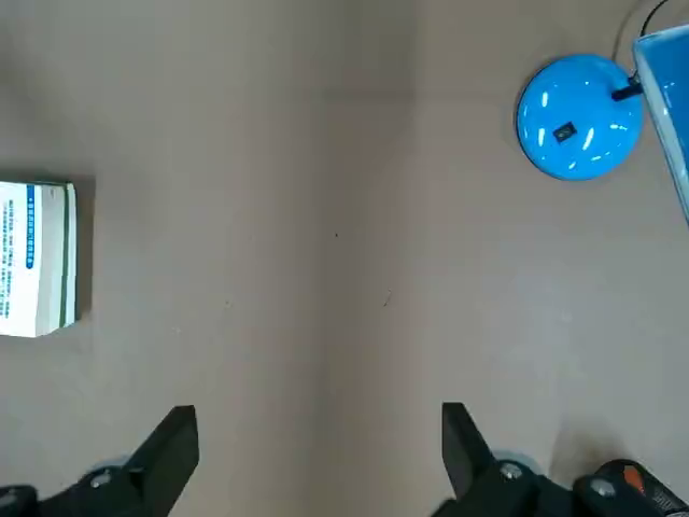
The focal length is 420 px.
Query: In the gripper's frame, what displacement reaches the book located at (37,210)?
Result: left by 0.326m, up by 0.074m and forward by 0.300m
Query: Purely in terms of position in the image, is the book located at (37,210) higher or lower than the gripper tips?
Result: higher
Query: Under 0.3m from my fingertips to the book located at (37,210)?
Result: no
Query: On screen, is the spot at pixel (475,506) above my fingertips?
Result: no
